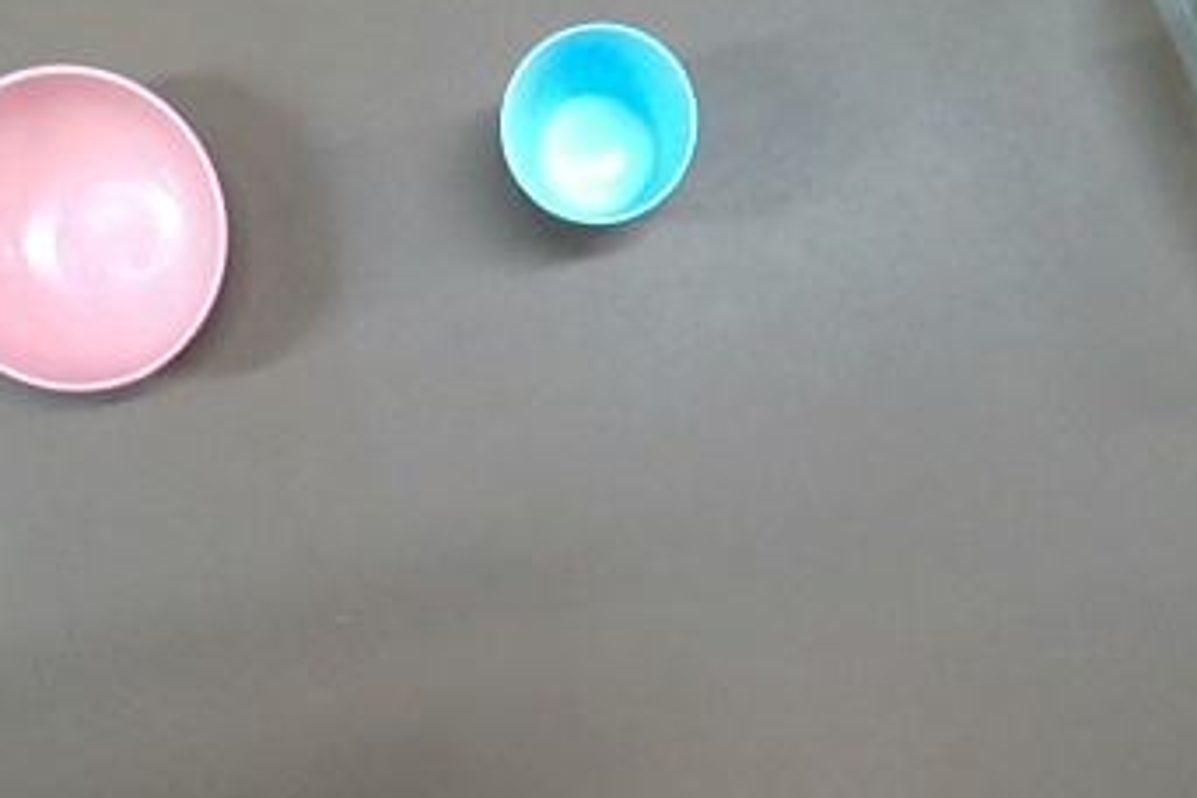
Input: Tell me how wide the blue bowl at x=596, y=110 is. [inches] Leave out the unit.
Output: 3.2
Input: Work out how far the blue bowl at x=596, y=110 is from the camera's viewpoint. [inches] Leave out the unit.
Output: 23.7
